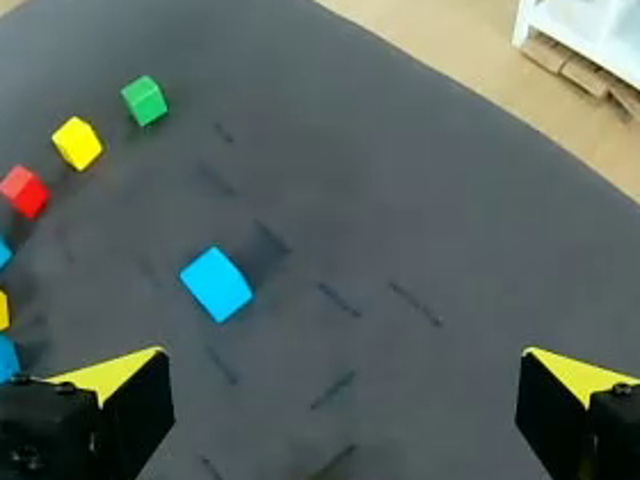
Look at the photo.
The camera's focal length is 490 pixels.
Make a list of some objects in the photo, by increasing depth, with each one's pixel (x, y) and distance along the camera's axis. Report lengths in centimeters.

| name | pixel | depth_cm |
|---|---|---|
| blue cube | [213, 280] | 28.1 |
| yellow cube | [76, 140] | 36.7 |
| green cube | [145, 101] | 39.4 |

